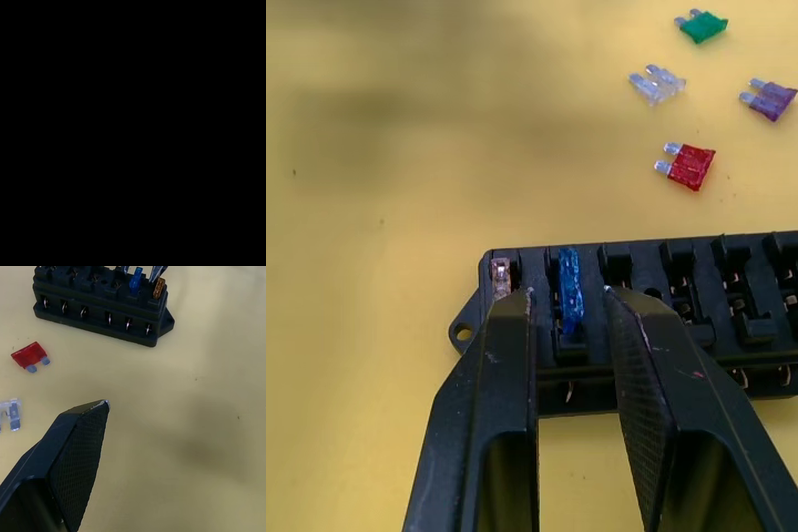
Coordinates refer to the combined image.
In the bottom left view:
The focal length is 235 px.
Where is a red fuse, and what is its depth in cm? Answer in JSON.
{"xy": [29, 356], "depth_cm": 15.9}
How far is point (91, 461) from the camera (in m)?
0.081
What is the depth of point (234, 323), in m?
0.218
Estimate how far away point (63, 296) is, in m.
0.170
